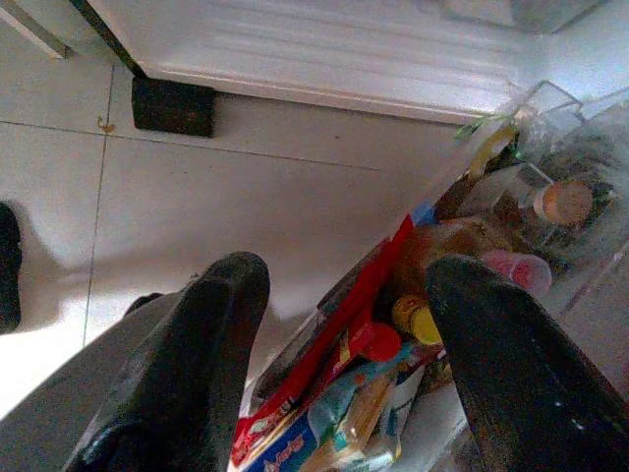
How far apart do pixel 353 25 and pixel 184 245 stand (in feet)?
1.35

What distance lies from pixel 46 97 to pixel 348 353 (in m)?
0.59

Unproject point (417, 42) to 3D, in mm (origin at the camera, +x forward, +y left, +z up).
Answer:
(581, -150, 277)

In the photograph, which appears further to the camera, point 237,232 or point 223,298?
point 237,232

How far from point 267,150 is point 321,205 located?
0.12m

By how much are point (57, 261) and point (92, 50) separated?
314 millimetres

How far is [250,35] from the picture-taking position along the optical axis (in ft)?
1.82

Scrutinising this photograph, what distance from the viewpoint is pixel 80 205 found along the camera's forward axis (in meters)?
0.60

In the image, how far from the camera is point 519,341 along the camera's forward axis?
6.7 cm

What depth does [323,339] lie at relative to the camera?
325 millimetres

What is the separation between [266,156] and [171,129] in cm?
14.8

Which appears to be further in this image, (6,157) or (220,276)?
(6,157)

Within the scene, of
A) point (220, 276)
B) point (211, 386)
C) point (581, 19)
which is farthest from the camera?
point (581, 19)

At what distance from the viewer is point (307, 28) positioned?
561 millimetres

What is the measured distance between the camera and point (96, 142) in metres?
0.60

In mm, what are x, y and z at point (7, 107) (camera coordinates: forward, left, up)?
(587, 455, 183)

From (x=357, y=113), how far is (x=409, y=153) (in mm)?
109

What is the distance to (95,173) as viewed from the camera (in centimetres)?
60.4

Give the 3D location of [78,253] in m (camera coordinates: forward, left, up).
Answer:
(0.603, 0.361, -0.033)

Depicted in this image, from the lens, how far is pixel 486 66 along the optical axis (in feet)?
1.95

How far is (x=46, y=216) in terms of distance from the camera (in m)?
0.60

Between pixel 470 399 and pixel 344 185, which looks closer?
pixel 470 399

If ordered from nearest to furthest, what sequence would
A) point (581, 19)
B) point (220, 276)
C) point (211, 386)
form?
point (211, 386)
point (220, 276)
point (581, 19)
